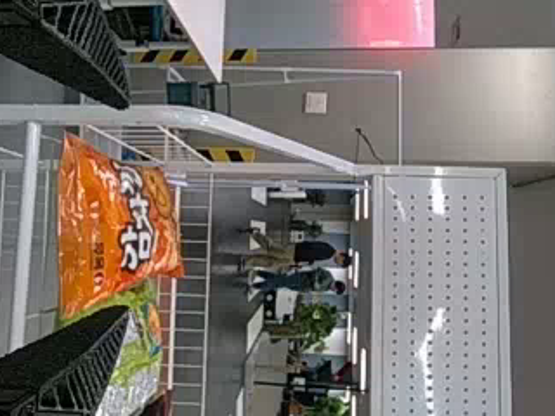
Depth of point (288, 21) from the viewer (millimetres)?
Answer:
2362 mm
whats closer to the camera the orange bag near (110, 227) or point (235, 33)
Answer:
the orange bag near (110, 227)
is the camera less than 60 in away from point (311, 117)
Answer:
no
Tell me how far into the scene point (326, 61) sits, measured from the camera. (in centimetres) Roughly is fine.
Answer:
230 cm
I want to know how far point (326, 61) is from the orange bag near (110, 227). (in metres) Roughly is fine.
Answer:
2.19 m
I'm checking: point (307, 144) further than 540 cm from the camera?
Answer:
no
